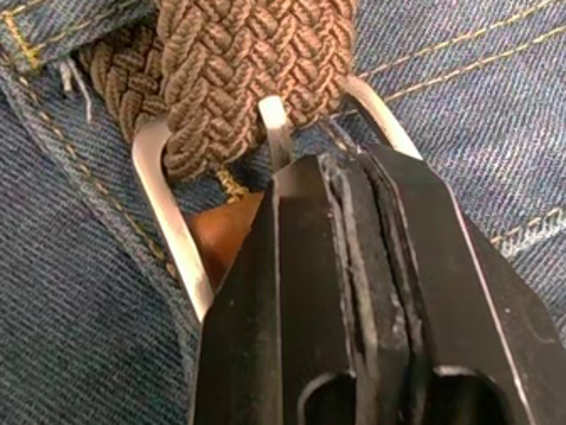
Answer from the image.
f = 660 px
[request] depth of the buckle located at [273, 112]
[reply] 0.097 meters
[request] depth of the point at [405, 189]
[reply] 0.075 meters
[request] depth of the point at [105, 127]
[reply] 0.113 meters
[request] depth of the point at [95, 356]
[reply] 0.107 meters
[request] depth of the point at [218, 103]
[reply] 0.095 meters
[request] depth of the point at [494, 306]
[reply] 0.064 meters
